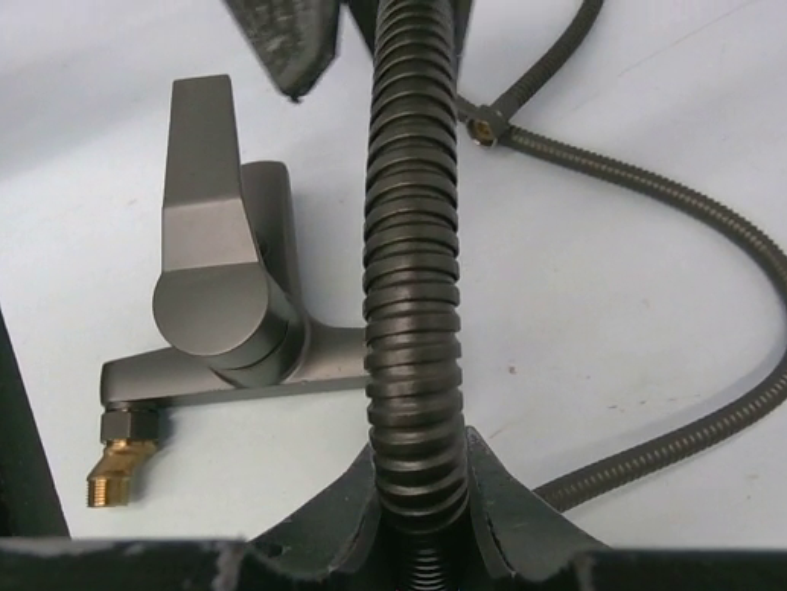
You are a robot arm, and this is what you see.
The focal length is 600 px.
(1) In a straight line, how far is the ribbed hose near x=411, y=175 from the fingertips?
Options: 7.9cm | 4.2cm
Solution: 7.9cm
